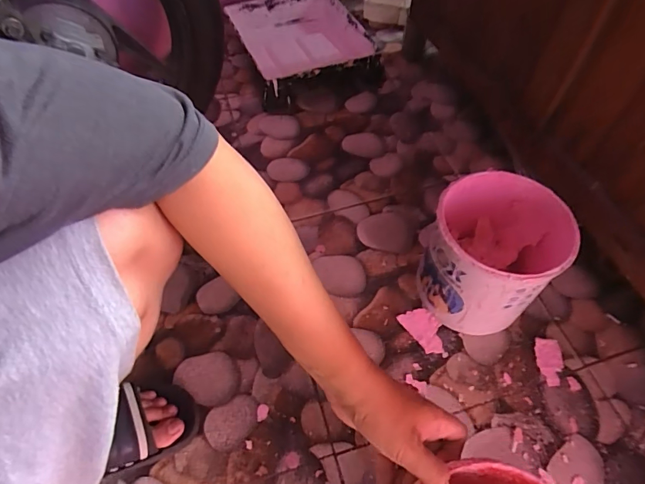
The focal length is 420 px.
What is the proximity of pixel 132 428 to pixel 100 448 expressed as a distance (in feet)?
0.723

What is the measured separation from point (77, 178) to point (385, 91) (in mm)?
889

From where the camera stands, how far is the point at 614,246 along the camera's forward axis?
2.085ft

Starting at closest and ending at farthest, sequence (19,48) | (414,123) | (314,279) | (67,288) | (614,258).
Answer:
(19,48)
(67,288)
(314,279)
(614,258)
(414,123)

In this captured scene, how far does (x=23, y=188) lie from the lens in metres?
0.224

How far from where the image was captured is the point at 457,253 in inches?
21.37

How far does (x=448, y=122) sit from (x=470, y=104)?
0.241 feet

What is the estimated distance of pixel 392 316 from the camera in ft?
2.251

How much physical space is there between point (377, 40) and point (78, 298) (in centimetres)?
113.3

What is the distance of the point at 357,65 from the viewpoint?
38.66 inches

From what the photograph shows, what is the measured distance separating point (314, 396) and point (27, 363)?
16.18 inches

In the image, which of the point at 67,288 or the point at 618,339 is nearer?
the point at 67,288

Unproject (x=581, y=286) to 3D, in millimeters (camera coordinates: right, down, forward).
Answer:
(437, 74, 715)

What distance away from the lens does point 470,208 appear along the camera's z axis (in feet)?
2.213

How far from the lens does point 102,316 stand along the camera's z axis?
0.294m

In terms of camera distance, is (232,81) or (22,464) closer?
(22,464)

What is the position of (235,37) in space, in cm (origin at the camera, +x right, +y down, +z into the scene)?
(-23.9, -56.3, 117.0)

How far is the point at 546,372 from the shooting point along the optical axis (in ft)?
2.074

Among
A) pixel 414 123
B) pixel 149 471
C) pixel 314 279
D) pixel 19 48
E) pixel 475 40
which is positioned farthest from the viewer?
pixel 475 40

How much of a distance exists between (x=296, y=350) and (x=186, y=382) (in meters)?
0.337

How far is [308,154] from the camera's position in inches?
35.48

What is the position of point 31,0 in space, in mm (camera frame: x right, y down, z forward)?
(-425, -352, 621)

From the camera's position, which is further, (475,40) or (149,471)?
(475,40)
